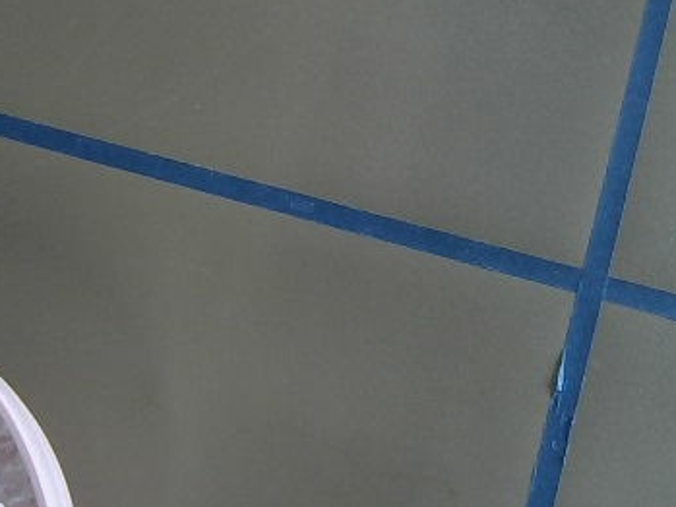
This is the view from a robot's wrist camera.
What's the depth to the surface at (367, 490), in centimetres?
Roughly 34.8 centimetres.
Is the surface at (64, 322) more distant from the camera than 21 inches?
No
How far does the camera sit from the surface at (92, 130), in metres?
Somewhere near 0.382 metres.
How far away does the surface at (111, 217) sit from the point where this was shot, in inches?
About 14.7 inches from the camera.
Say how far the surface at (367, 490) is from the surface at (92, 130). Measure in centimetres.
I get 18.8 centimetres.
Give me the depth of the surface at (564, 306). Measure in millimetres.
It's 355 millimetres away.
